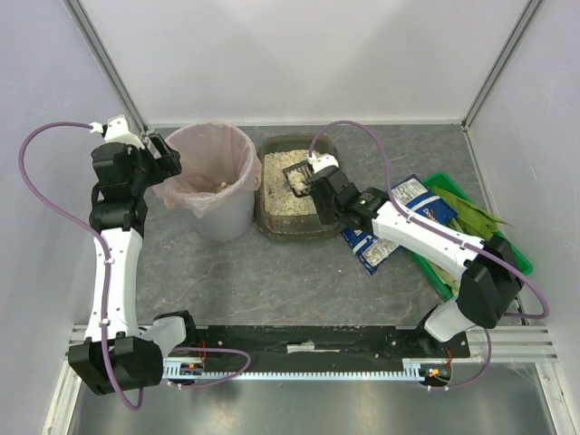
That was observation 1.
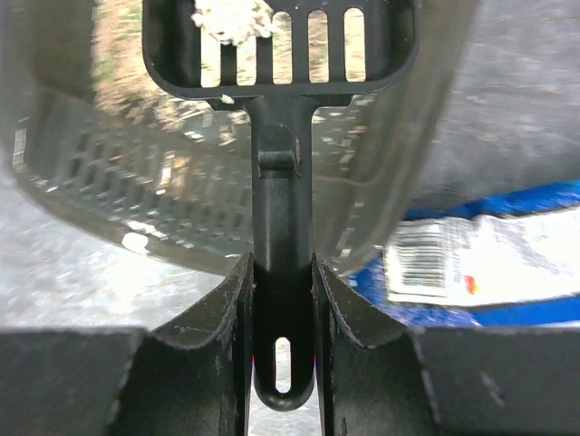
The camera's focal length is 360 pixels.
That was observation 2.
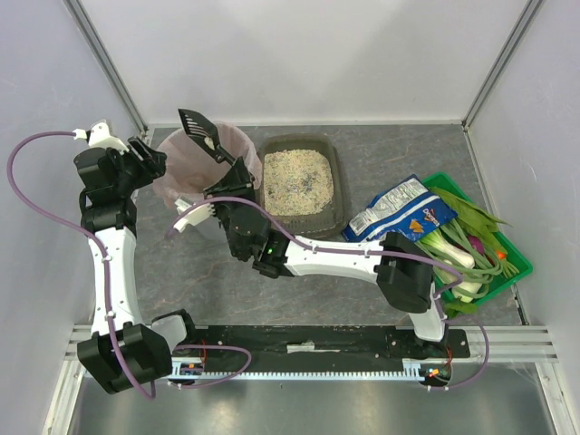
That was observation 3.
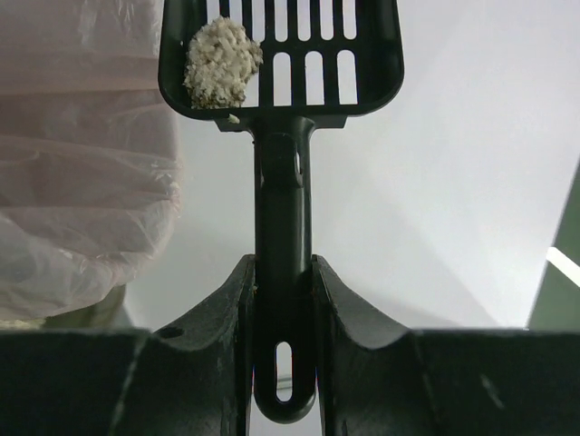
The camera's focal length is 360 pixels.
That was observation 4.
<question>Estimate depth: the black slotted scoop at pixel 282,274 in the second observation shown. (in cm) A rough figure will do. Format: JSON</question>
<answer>{"result_cm": 13}</answer>
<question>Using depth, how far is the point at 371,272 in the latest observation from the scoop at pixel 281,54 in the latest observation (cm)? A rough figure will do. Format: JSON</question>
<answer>{"result_cm": 65}</answer>
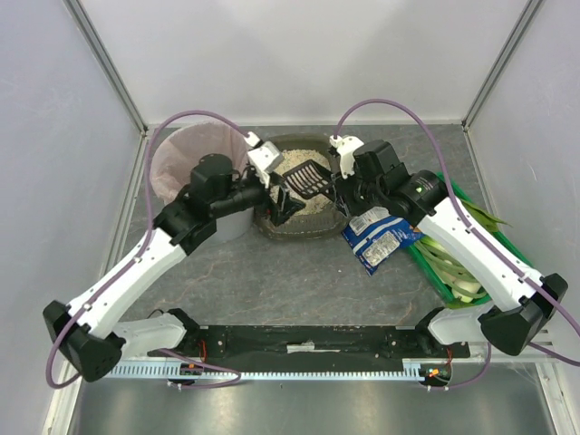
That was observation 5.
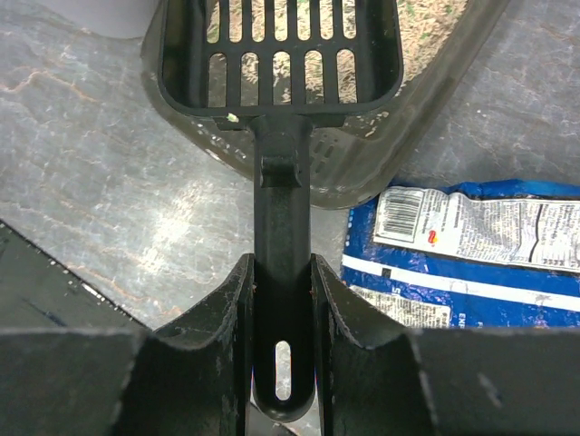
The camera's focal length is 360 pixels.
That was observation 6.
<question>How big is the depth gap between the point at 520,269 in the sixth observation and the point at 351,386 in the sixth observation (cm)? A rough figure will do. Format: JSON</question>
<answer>{"result_cm": 24}</answer>
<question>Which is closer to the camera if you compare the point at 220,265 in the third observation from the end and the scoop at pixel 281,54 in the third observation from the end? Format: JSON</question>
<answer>{"result": "scoop at pixel 281,54 in the third observation from the end"}</answer>
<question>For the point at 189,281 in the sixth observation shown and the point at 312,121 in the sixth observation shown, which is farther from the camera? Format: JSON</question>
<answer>{"result": "point at 189,281 in the sixth observation shown"}</answer>
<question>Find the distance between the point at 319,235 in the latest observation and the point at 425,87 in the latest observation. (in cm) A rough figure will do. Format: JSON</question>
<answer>{"result_cm": 18}</answer>
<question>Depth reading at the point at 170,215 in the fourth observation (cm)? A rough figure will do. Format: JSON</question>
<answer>{"result_cm": 22}</answer>
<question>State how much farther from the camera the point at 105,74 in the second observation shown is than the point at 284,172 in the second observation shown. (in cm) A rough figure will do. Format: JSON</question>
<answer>{"result_cm": 14}</answer>
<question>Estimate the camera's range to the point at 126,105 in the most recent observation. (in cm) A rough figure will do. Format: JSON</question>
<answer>{"result_cm": 39}</answer>
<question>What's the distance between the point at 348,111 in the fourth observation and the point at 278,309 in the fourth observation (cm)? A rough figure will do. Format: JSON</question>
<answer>{"result_cm": 8}</answer>
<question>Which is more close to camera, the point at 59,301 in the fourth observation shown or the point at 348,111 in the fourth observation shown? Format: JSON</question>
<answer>{"result": "point at 59,301 in the fourth observation shown"}</answer>
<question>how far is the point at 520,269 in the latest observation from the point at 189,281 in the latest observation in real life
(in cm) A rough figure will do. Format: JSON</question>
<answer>{"result_cm": 33}</answer>
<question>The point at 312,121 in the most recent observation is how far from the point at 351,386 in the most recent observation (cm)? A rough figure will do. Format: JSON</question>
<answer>{"result_cm": 11}</answer>
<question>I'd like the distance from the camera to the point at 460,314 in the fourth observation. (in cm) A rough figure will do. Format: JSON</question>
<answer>{"result_cm": 86}</answer>
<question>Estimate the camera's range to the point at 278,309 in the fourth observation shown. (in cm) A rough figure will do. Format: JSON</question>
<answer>{"result_cm": 13}</answer>
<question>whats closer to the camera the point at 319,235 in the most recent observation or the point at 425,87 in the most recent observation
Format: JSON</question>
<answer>{"result": "point at 425,87 in the most recent observation"}</answer>
